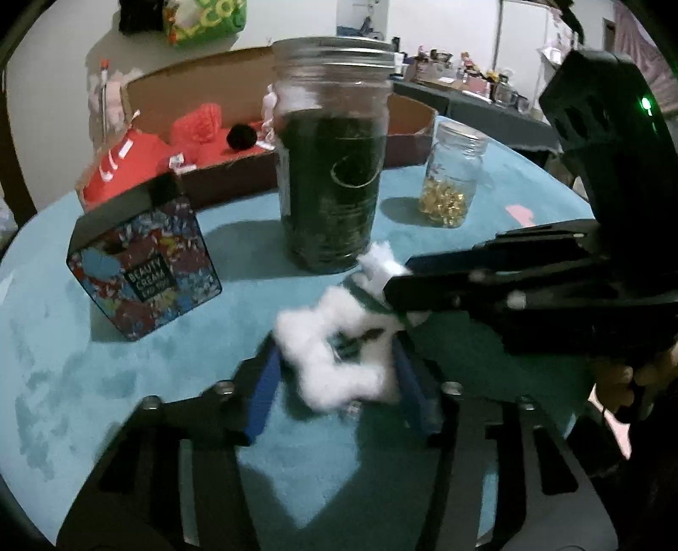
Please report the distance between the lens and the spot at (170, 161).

That's 7.6 inches.

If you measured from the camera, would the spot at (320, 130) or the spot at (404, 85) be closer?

The spot at (320, 130), it seems.

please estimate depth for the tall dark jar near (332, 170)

That's 4.3 inches.

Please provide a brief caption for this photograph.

Grippers at a craft-strewn table

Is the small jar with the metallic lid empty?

No, the small jar contains gold-coloured pieces.

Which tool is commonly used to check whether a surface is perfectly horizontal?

A spirit level

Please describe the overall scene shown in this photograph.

Black gripper jaws reach over a blue tabletop towards a fluffy white object, while another black device extends in from the right. Behind them stand a tall dark jar, a small jar with gold-coloured pieces, a colourful patterned box and an open cardboard box holding red items. A cluttered counter is visible in the background.

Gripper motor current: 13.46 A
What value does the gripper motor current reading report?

The gripper motor current reading is 13.46 A.

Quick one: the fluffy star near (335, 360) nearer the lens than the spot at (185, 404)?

No

